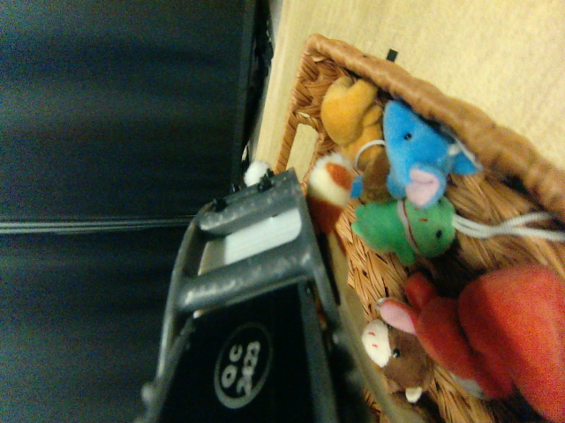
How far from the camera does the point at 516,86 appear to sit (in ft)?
0.42

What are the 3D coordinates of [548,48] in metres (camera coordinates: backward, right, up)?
(-0.113, 0.127, 0.066)

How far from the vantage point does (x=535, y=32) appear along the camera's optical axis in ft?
0.39

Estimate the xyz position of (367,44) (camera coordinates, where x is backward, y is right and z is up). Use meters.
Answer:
(-0.238, 0.087, 0.134)

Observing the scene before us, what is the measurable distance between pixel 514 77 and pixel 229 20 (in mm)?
435

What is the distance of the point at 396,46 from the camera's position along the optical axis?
0.670 feet

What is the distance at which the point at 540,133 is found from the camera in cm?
11.9

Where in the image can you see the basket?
[494, 145]

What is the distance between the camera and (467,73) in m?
0.15

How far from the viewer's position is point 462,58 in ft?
0.51

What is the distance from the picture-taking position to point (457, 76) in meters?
0.16

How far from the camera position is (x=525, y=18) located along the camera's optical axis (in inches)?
4.74
